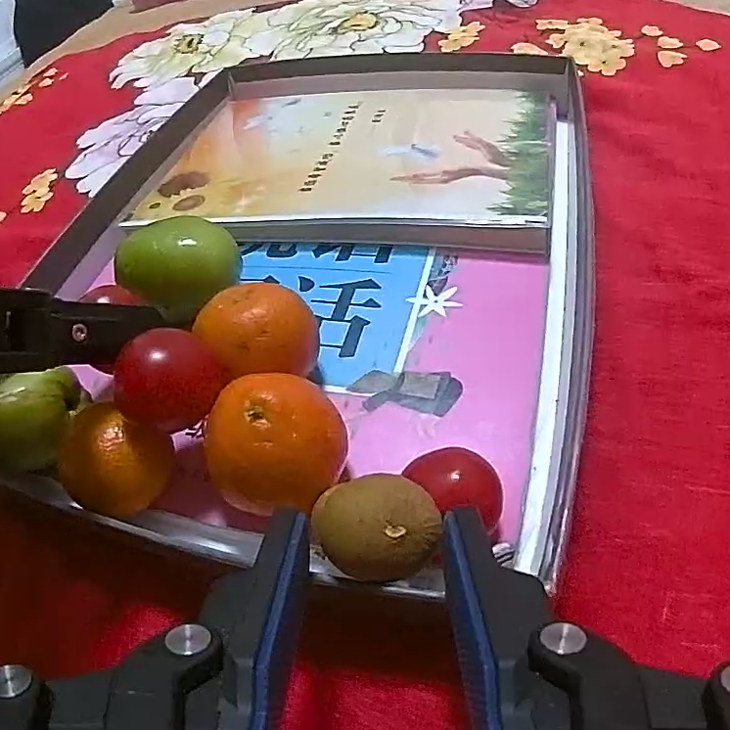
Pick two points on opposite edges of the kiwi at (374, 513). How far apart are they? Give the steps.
Physical span ~ 2.3 cm
Opposite edges: (367, 476), (388, 582)
Apparent span = sqrt((388 - 367)**2 + (582 - 476)**2) = 108 px
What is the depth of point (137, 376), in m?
0.160
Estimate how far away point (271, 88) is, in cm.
35.6
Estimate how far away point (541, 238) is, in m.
0.230
